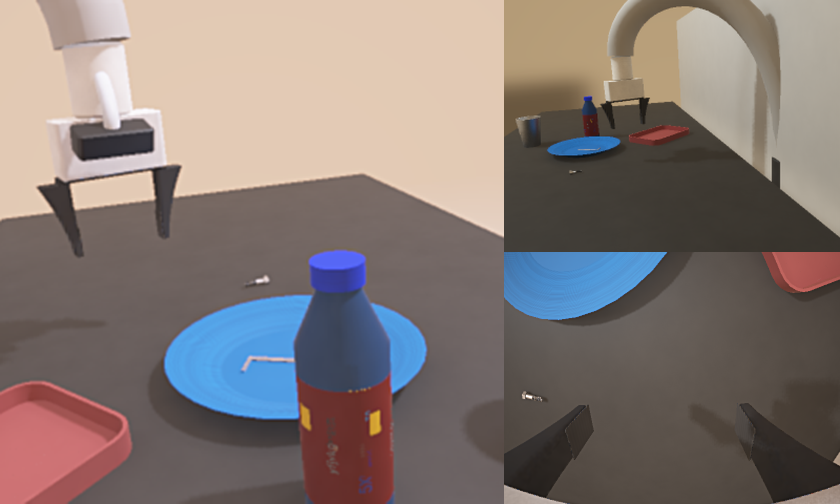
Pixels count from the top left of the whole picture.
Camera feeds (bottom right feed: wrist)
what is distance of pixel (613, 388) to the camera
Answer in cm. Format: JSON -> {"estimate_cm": 21.7}
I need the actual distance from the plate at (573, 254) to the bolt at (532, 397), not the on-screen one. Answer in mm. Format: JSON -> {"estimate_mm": 171}
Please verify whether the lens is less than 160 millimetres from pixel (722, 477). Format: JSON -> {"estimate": false}
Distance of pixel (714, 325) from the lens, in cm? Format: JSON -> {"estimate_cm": 19.5}
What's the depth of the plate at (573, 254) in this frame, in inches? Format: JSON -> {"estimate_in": 6.6}
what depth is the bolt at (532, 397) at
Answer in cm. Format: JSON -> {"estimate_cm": 21.6}
